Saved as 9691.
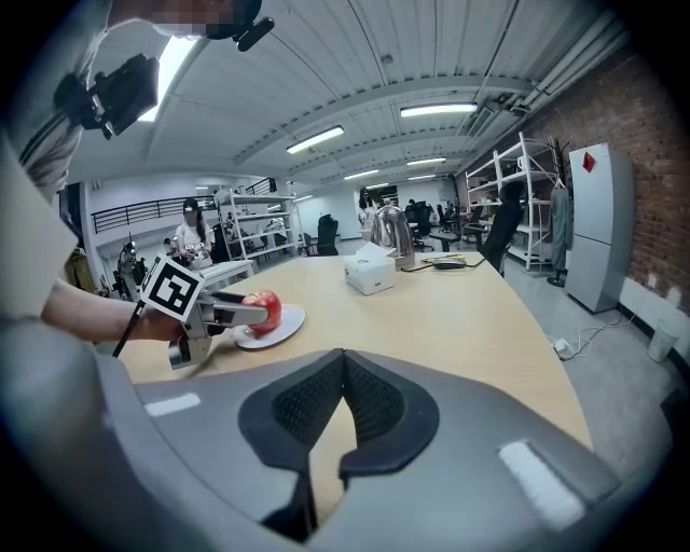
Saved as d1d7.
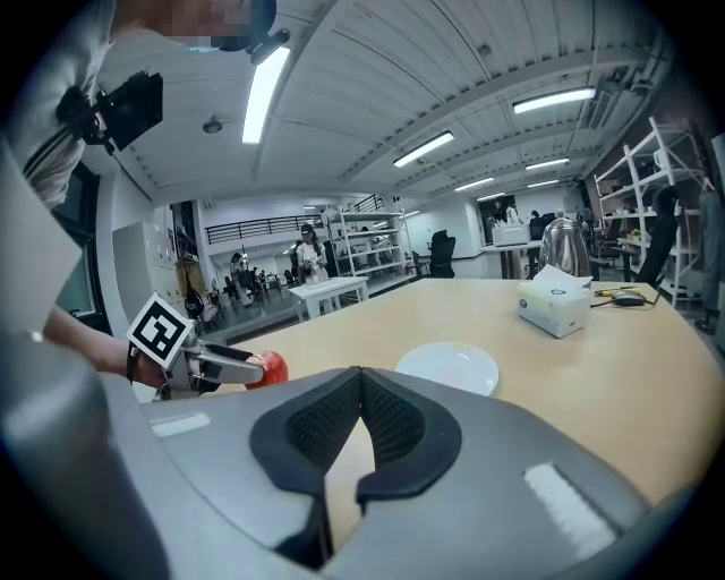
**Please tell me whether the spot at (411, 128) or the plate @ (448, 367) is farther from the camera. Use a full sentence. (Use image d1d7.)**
Comparing how far the spot at (411, 128) and the plate @ (448, 367) are from the camera, the farther is the spot at (411, 128).

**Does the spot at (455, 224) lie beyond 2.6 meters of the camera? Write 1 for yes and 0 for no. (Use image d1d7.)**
1

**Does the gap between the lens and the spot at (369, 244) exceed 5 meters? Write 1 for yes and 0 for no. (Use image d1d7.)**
0

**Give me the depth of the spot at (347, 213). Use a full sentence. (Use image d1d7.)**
Looking through the camera, the spot at (347, 213) is about 3.17 meters away.

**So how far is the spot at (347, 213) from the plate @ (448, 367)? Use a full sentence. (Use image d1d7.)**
The 3D distance between the spot at (347, 213) and the plate @ (448, 367) comes to 3.32 meters.

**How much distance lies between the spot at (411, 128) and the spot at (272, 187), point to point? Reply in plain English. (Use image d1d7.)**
Straight-line distance, the spot at (411, 128) to the spot at (272, 187): 2.65 meters.

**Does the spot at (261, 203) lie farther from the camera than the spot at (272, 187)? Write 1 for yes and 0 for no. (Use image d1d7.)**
1

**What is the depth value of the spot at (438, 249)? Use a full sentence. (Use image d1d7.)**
The camera sees the spot at (438, 249) at a depth of 2.41 meters.

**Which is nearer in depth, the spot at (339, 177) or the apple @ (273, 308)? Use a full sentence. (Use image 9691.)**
Comparing the spot at (339, 177) and the apple @ (273, 308), the smaller distance from the camera belongs to the apple @ (273, 308).

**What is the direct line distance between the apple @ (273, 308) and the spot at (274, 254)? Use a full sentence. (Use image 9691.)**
Measured point to point, the apple @ (273, 308) and the spot at (274, 254) are 4.98 meters apart.

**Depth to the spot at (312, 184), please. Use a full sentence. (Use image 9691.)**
The spot at (312, 184) lies at roughly 5.13 meters from the camera.

